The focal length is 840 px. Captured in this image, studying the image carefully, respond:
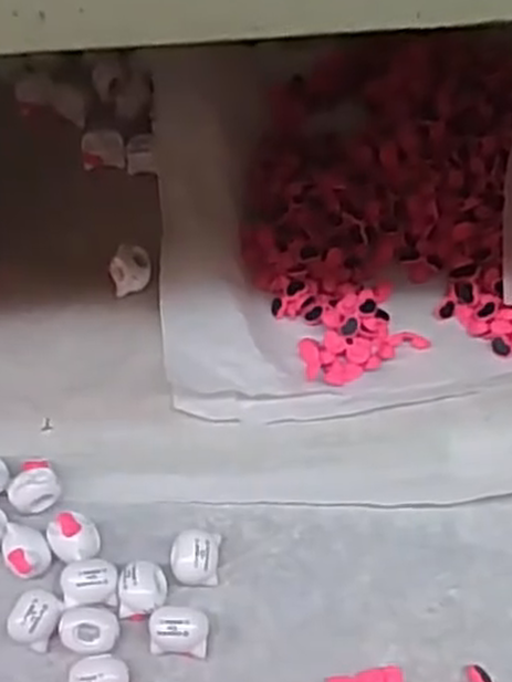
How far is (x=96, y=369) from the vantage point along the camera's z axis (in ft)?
1.418

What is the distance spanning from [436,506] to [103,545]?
0.161m

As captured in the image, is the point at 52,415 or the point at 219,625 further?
the point at 52,415

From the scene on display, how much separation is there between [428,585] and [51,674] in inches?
6.91

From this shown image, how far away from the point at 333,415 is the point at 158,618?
131 millimetres

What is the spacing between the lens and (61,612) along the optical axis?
354 millimetres

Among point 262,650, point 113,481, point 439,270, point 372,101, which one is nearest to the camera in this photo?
point 262,650

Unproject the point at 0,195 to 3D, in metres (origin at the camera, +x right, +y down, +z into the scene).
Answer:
(-0.151, -0.083, 0.511)

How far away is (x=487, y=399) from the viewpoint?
419 mm

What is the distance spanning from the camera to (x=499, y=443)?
40.7 centimetres

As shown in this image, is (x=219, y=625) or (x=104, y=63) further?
(x=104, y=63)

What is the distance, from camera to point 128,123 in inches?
20.91

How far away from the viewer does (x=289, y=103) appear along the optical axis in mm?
543

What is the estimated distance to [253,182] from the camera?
19.33 inches

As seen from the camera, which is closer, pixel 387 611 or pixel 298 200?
pixel 387 611

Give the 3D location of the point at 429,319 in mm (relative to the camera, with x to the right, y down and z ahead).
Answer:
(89, -8, 449)

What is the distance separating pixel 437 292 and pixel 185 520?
0.590 ft

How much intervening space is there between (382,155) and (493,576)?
0.250 meters

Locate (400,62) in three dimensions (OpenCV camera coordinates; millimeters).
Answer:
(86, -164, 555)

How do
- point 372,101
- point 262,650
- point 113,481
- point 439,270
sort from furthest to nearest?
point 372,101 → point 439,270 → point 113,481 → point 262,650

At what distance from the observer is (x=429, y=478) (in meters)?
0.404

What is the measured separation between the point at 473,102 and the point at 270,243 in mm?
143

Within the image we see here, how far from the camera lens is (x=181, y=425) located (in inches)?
16.22
